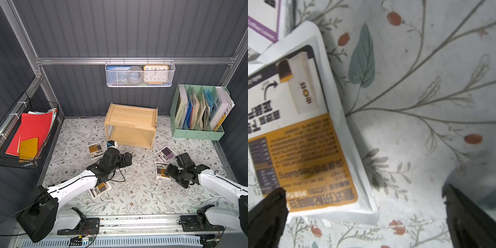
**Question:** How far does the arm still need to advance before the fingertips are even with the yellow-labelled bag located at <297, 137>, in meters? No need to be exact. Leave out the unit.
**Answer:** 0.03

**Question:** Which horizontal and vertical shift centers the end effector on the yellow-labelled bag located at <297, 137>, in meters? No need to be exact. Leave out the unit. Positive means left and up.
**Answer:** 0.05, 0.02

